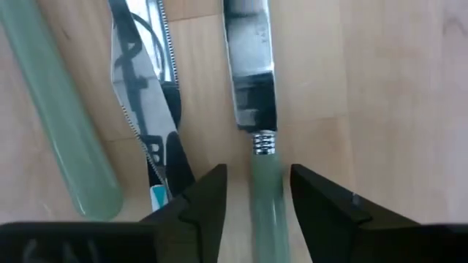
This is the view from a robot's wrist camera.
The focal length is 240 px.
In gripper coordinates, the offset from the fingertips to the pale green knife handle @ (265, 201) is 0.3 centimetres right, 1.1 centimetres down and 0.7 centimetres back.
The picture puts the serrated blade @ (140, 94) at a depth of 9.6 centimetres.
Centering the tool tip on the serrated blade @ (140, 94) calls for a sideways translation of 4.9 centimetres left.
